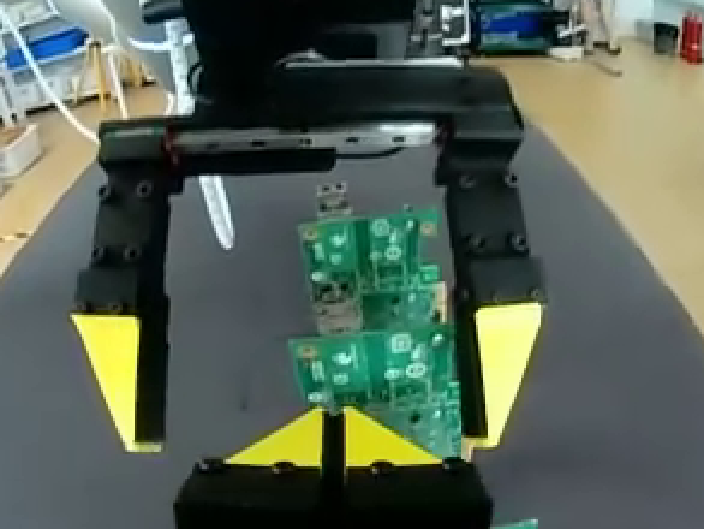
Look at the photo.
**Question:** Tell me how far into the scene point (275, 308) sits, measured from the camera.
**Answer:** About 41.6 centimeters from the camera.

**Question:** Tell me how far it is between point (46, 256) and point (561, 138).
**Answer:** Estimated: 233.5 centimeters.

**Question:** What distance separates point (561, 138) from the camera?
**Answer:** 229.9 centimeters from the camera.

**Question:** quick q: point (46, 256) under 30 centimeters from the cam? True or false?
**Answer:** false

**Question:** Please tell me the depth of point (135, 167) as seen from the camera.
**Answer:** Roughly 14.6 centimeters from the viewpoint.

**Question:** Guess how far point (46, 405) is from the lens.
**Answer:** Roughly 34.2 centimeters from the viewpoint.

